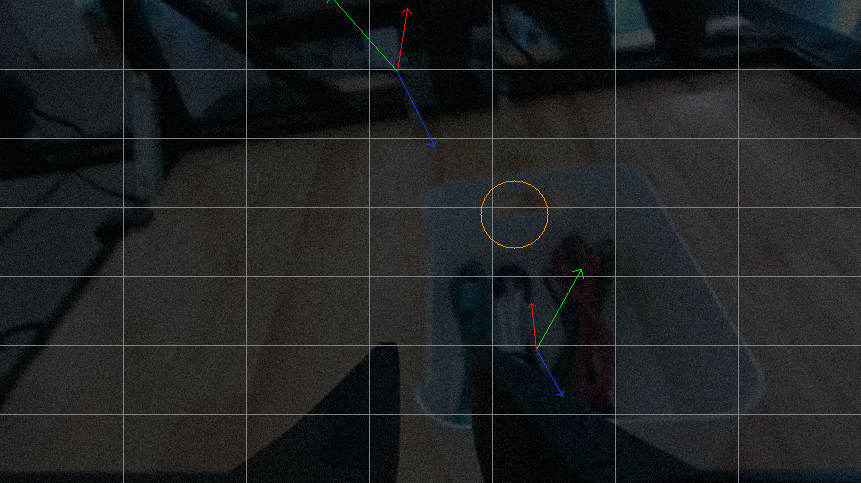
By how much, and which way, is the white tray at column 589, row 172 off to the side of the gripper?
11.7 centimeters to the right

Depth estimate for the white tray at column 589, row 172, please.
approx. 33.4 centimeters

